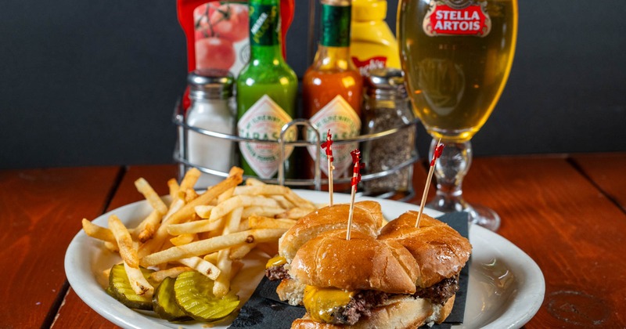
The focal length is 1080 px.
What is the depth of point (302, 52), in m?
1.038
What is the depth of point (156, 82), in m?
1.037
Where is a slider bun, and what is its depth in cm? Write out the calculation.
Position in the image: (355, 263)
Opposite edges: (294, 257), (418, 272)
Apparent span = √((418 − 294)² + (272 − 257)²) = 125 px
True span ≈ 6.9 cm
Depth = focal length × true span / apparent span = 1080 × 6.9 / 125 = 59.6 cm
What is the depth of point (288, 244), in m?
0.643
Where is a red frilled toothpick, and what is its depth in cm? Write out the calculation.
Position in the image: (354, 186)
Opposite edges: (347, 239), (357, 150)
Apparent span = √((357 − 347)² + (239 − 150)²) = 90 px
True span ≈ 5.0 cm
Depth = focal length × true span / apparent span = 1080 × 5.0 / 90 = 60.0 cm
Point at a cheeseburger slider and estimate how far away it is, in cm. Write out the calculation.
Position in the image: (312, 229)
Opposite edges: (268, 278), (373, 201)
Apparent span = √((373 − 268)² + (278 − 201)²) = 130 px
True span ≈ 7.8 cm
Depth = focal length × true span / apparent span = 1080 × 7.8 / 130 = 64.8 cm
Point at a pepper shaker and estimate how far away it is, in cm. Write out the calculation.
Position in the image: (393, 145)
Opposite edges: (386, 68), (390, 195)
Apparent span = √((390 − 386)² + (195 − 68)²) = 127 px
True span ≈ 10.2 cm
Depth = focal length × true span / apparent span = 1080 × 10.2 / 127 = 86.7 cm
